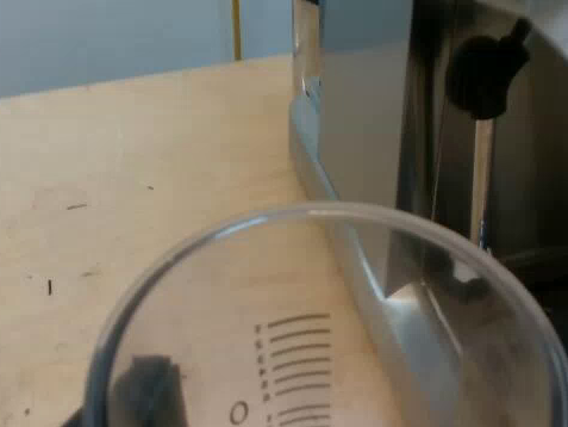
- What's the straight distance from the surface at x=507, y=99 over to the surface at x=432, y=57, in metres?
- 0.039 m.
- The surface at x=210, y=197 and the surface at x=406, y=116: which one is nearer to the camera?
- The surface at x=406, y=116.
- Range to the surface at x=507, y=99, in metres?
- 0.288 m.
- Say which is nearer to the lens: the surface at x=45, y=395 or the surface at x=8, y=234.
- The surface at x=45, y=395.
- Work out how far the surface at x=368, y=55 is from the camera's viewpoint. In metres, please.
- 0.316 m.
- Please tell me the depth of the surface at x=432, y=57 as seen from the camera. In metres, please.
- 0.272 m.
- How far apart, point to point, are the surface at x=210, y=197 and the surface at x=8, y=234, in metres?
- 0.129 m.
